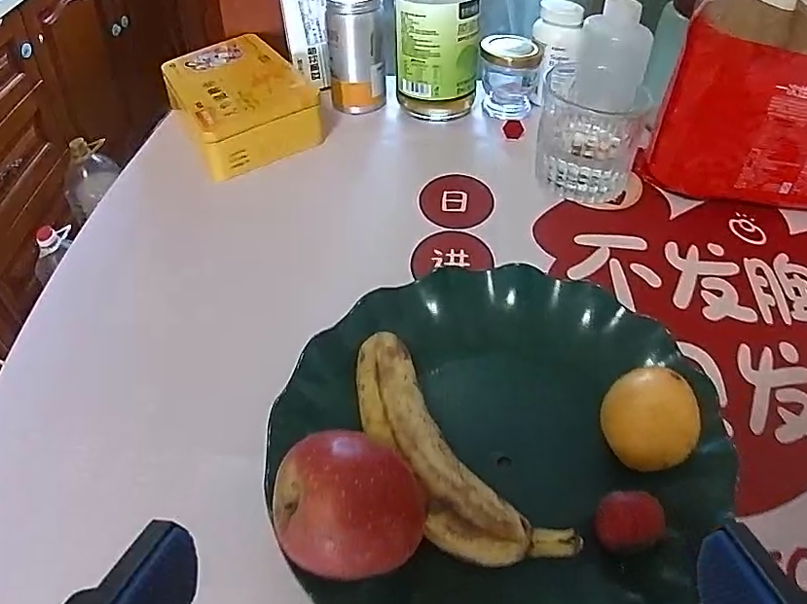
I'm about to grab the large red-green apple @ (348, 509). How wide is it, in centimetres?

roughly 6.4 centimetres

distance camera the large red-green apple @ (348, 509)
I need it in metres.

roughly 0.223 metres

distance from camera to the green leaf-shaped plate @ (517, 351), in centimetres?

roughly 34.6 centimetres

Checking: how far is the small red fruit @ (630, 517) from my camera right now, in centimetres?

roughly 26.1 centimetres

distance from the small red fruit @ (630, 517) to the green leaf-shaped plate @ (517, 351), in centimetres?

roughly 12.3 centimetres

